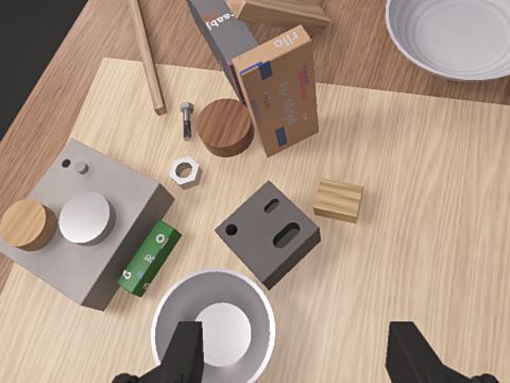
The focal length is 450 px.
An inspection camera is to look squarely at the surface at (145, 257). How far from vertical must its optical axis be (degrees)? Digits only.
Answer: 0
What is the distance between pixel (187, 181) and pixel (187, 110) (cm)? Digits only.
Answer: 7.9
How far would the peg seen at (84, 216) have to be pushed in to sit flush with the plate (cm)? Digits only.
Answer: 1.2
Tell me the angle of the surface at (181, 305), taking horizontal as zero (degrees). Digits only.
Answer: 56
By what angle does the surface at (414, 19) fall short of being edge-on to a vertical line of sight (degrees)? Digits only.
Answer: 59
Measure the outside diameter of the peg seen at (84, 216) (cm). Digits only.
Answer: 4.5
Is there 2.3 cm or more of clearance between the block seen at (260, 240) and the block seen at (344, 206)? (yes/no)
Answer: No
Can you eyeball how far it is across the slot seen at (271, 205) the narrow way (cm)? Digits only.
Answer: 0.7
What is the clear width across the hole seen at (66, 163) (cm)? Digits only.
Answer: 0.9
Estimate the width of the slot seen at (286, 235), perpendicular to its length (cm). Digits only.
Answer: 1.2
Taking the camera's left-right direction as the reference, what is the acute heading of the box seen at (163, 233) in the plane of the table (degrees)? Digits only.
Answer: 58
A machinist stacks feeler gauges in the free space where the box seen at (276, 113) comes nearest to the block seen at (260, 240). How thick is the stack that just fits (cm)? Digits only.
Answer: 3.8
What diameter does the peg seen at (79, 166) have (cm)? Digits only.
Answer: 1.0
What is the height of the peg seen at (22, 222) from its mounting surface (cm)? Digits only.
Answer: 1.8
